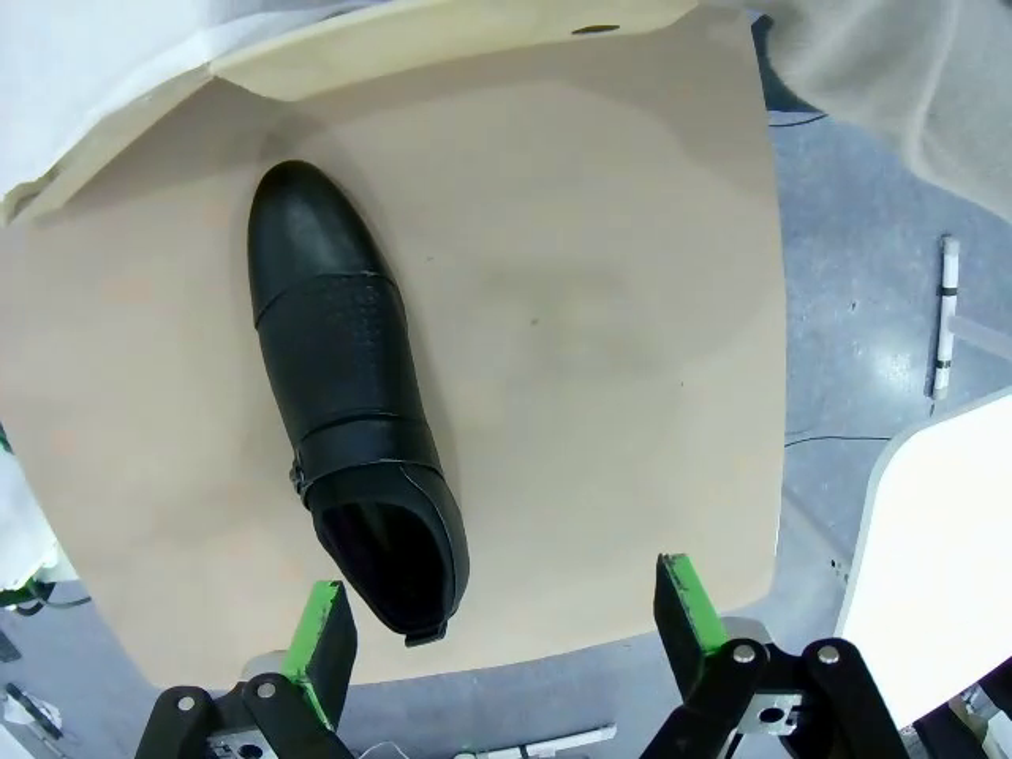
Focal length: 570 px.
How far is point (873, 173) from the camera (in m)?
1.153
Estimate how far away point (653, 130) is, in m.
0.302
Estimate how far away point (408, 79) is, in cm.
28.4
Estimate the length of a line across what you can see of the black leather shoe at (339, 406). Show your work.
True size ≈ 7.4 cm
Edge pixels: (283, 422), (416, 386)
Size in the image = √((416 - 283)² + (422 - 386)²) = 138 px
